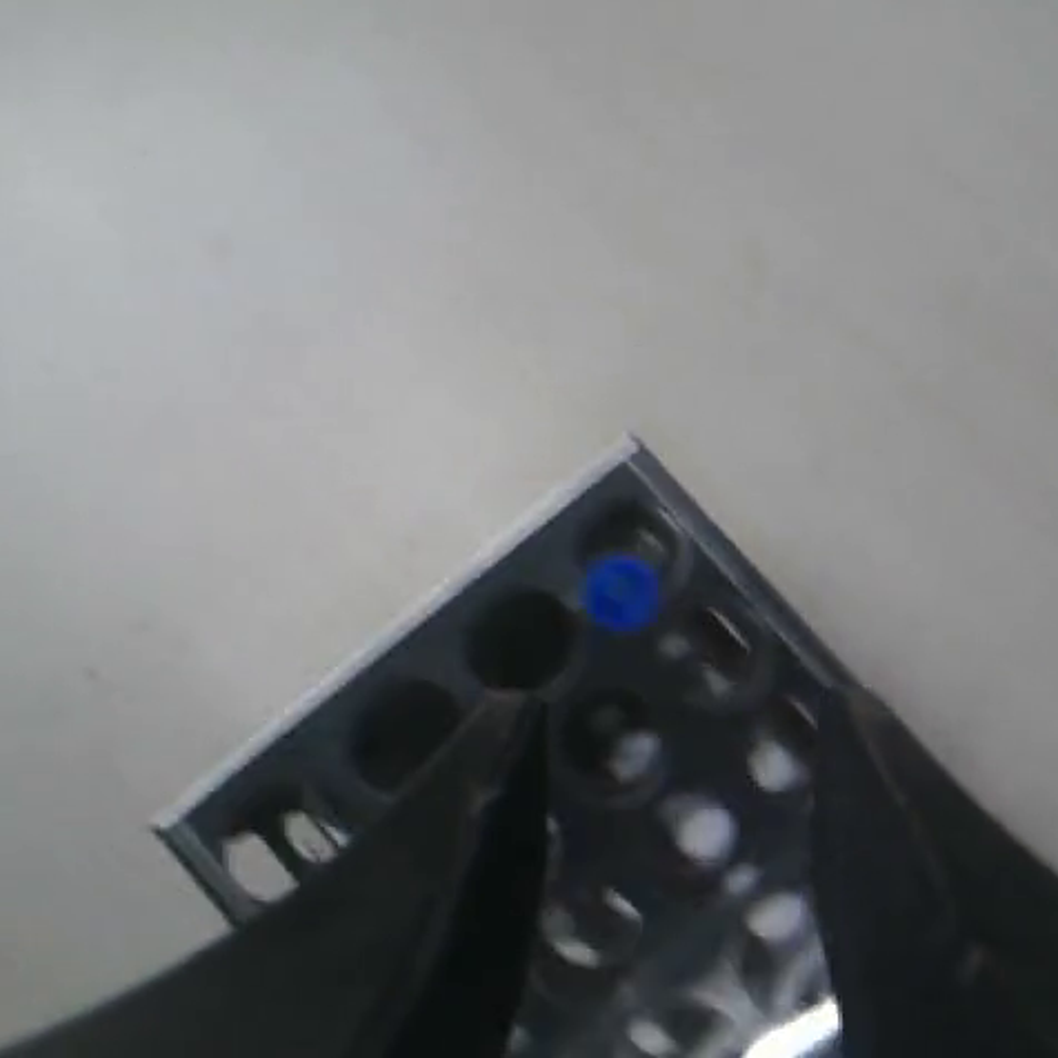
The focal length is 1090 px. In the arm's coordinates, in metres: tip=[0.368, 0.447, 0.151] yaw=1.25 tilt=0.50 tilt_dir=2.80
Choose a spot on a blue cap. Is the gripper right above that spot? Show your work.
Blue cap: pixel (621, 587)
Going straight down, the gripper lands at: (672, 717)
Gap right in the image ≈ -0.009 m
Gap up in the image ≈ 0.021 m
Image right, in the arm's axes = (cos(yaw), sin(yaw)) = (cos(1.25), sin(1.25)) = (0.315, 0.949)
Image up, in the arm's axes = (-sin(yaw), cos(yaw)) = (-0.949, 0.315)
Move = gap right × image right + gap up × image up = -0.009 × (0.315, 0.949) + 0.021 × (-0.949, 0.315) = (-0.023, -0.002) m
Target = tip + move = (0.368, 0.447) + (-0.023, -0.002) = (0.345, 0.445) m
Length of the move = √((-0.023)² + (-0.002)²) = 0.023 m
Lined up (within 0.02 m)? 0.023 ≥ 0.02, so no
